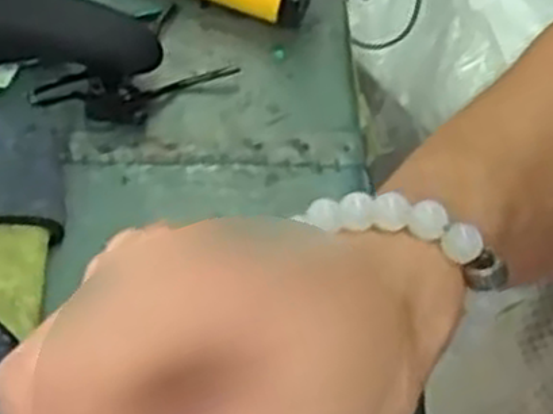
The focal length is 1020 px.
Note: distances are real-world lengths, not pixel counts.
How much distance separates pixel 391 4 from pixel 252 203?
700 millimetres

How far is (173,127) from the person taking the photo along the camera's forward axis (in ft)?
2.83

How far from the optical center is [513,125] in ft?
1.28

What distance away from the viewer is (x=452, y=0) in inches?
52.90

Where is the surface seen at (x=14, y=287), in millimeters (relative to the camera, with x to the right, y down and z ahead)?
(-202, 62, 774)

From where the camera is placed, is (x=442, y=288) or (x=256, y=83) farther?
(x=256, y=83)

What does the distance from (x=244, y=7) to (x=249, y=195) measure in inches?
7.35

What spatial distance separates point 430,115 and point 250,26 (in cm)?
40.9

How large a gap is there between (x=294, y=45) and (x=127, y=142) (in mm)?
183

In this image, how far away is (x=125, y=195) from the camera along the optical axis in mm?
833

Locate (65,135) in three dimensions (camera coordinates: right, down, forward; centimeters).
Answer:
(-17.8, -6.0, 85.3)

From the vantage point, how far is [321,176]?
85.9cm

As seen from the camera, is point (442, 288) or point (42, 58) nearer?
point (442, 288)

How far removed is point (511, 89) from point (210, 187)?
45.8 cm

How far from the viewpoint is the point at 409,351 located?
276mm

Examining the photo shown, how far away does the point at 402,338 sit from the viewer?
277mm

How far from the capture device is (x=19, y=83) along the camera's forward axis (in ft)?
2.89

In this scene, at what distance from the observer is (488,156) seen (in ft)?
1.20

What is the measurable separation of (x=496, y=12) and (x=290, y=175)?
620 mm

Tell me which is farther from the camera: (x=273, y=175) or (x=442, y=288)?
(x=273, y=175)

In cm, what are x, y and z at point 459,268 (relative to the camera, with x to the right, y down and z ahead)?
(5.3, 1.8, 31.0)
